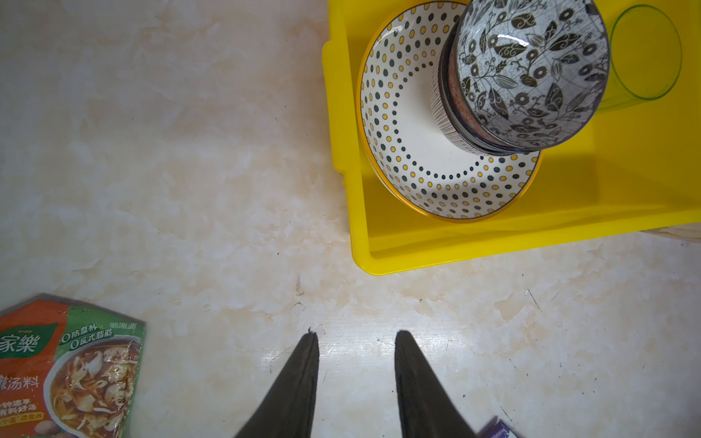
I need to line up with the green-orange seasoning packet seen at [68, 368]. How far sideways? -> 260 millimetres to the left
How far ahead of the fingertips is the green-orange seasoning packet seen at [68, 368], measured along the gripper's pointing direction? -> About 83 millimetres
